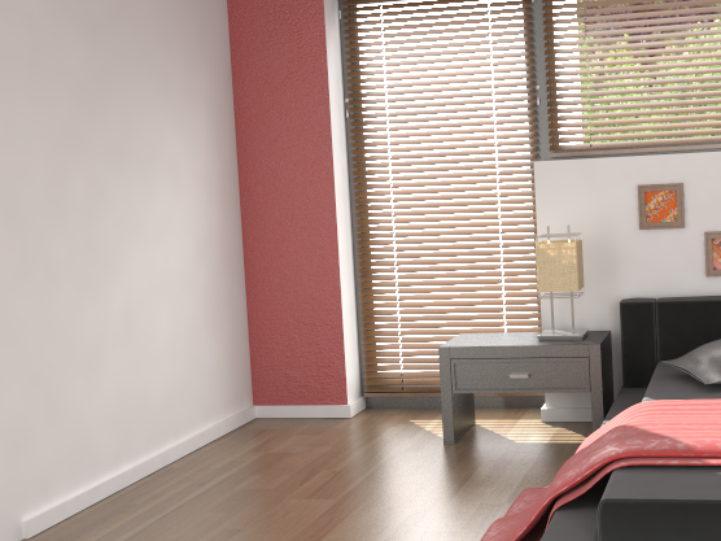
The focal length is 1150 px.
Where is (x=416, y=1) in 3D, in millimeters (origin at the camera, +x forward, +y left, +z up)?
(5592, -275, 1311)

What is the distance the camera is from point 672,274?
16.5ft

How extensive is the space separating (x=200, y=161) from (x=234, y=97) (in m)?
0.50

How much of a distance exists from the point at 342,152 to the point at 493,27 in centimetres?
96

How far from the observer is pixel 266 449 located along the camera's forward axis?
514 cm

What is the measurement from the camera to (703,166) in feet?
16.2

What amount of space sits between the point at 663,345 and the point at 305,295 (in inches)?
70.4

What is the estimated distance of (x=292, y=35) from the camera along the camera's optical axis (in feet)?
18.4

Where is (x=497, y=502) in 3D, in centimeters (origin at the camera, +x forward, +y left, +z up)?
(404, -48, -82)

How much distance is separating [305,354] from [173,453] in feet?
3.13

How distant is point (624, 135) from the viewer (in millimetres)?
5316

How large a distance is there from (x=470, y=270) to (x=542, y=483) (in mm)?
1577

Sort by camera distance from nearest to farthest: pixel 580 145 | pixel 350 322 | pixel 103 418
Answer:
pixel 103 418
pixel 580 145
pixel 350 322

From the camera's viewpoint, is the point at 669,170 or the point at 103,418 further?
the point at 669,170

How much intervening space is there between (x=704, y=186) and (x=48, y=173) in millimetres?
2717

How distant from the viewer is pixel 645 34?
17.4ft

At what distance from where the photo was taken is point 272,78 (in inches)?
223

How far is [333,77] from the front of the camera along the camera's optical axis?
18.5 ft

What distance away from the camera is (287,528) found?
394cm

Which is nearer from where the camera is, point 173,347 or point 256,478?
point 256,478

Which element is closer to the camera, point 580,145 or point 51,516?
point 51,516

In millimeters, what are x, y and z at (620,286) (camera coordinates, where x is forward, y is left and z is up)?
(5109, -1172, -71)

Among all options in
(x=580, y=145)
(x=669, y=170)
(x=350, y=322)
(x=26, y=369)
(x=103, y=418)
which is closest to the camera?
(x=26, y=369)
